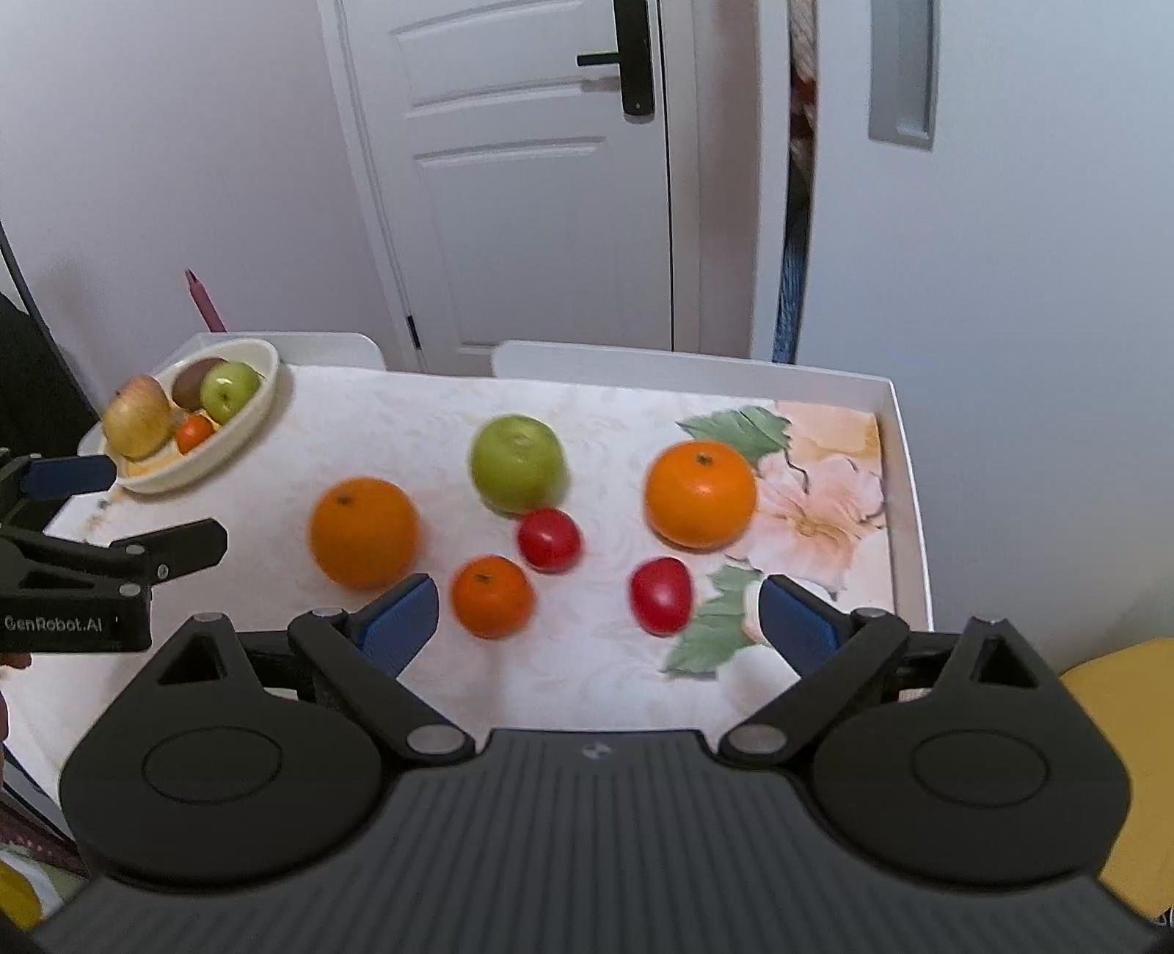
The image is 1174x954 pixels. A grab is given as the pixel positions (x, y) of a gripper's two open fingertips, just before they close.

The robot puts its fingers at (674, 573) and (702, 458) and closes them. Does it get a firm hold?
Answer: Yes

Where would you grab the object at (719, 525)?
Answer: [[624, 493], [776, 517]]

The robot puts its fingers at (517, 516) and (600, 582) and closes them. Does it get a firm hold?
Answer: Yes

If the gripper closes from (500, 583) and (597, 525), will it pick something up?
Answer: No

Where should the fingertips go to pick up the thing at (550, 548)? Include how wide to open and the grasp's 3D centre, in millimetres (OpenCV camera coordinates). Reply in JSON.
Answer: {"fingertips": [[498, 550], [605, 550]], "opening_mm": 55, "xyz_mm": [-21, 51, 275]}

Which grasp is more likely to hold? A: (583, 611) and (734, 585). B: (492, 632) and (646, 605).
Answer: A

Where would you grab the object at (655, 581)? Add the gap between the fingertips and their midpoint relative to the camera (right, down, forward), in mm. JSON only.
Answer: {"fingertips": [[605, 605], [714, 606]], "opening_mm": 51, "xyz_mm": [31, 72, 245]}

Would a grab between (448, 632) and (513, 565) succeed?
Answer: Yes

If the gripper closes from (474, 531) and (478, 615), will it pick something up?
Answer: No

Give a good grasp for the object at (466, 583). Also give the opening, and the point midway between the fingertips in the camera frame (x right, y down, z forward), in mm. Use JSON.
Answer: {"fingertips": [[438, 631], [554, 585]], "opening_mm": 60, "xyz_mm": [-46, 75, 249]}

